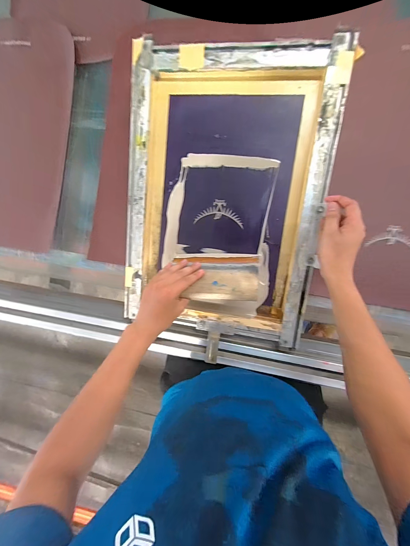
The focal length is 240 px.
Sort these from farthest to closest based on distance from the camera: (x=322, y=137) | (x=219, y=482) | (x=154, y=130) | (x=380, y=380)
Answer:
(x=154, y=130)
(x=322, y=137)
(x=380, y=380)
(x=219, y=482)

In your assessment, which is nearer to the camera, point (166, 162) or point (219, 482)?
point (219, 482)

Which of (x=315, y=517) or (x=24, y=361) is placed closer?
(x=315, y=517)

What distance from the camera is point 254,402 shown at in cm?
34.5

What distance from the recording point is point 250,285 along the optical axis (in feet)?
1.402

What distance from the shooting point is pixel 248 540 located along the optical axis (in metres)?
0.181

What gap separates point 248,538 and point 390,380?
0.248m

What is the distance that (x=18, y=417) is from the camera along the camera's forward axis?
4.717 feet

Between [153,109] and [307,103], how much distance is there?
291 mm

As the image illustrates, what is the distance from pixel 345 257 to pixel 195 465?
338mm

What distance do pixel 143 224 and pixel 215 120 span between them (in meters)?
0.254

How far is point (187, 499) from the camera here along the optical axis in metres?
0.211

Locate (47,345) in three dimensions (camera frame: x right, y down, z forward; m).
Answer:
(-0.942, 0.435, 1.433)

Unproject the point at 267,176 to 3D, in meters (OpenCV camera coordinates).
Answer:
(0.123, -0.191, 0.471)

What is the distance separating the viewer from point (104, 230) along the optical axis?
60.6cm

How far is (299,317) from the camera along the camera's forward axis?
48.6cm

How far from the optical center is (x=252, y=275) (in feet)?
1.460

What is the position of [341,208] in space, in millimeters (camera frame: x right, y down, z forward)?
(226, -107, 398)

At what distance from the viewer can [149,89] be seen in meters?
0.471

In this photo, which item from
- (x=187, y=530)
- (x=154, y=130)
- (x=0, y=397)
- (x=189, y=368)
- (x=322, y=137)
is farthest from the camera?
(x=0, y=397)

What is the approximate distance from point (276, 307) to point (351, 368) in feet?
0.612

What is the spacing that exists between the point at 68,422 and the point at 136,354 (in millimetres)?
124

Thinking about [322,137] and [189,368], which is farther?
[189,368]
